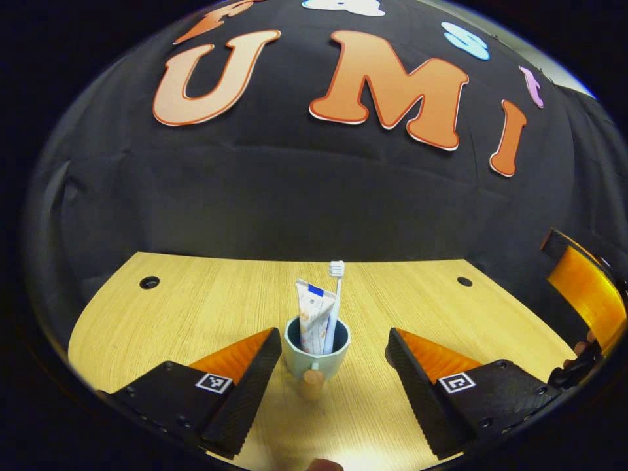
- Report the depth value at the wooden desktop @ (206, 308). (in meters)
- 0.368 metres.
- Can you measure the white toothpaste tube @ (312, 313) to the wooden desktop @ (206, 308) in meters?
- 0.284 metres.
- What's the distance from my viewpoint to the white toothbrush @ (335, 297) in meters?
- 0.206 metres.
- what is distance between the white toothbrush @ (335, 297) and the pale cup @ (314, 361)
(in meters)
- 0.092 metres.
